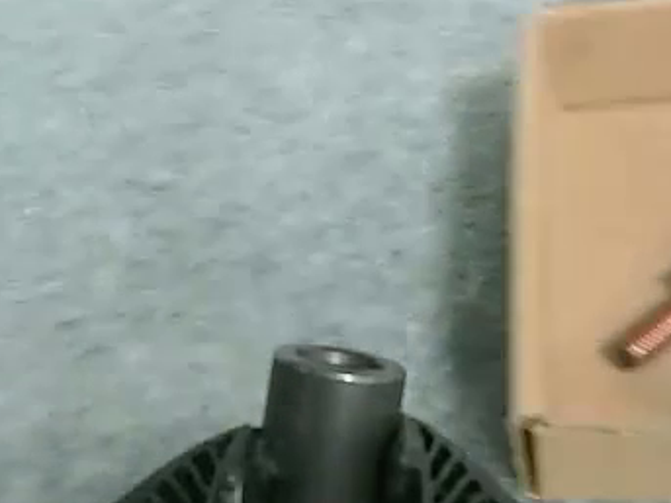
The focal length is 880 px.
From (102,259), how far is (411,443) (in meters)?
0.216

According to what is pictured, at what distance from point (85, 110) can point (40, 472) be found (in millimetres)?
172

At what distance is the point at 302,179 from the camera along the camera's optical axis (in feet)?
1.047

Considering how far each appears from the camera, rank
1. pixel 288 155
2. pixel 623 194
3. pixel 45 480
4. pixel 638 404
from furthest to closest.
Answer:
pixel 288 155, pixel 623 194, pixel 45 480, pixel 638 404

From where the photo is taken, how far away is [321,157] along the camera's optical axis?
32.5 cm

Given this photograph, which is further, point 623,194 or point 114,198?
point 114,198

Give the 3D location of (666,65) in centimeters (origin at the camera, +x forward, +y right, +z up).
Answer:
(29.1, 10.9, 6.1)

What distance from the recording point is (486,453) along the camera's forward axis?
231 millimetres

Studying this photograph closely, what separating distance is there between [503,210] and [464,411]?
7.7 centimetres

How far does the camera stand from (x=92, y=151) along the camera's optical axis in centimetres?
35.7

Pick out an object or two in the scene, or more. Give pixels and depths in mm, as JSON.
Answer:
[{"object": "dark sleeve", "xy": [321, 494], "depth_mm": 118}, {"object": "cardboard box", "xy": [638, 182], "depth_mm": 280}]

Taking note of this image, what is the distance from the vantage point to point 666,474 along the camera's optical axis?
0.198 metres

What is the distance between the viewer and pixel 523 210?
0.230m

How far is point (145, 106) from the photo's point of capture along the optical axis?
0.369 meters

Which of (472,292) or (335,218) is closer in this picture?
(472,292)

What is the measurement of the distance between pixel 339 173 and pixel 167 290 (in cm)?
7.4

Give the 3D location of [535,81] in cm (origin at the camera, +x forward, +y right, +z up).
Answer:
(26.7, 6.0, 5.2)

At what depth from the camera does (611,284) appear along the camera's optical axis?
25.6 cm
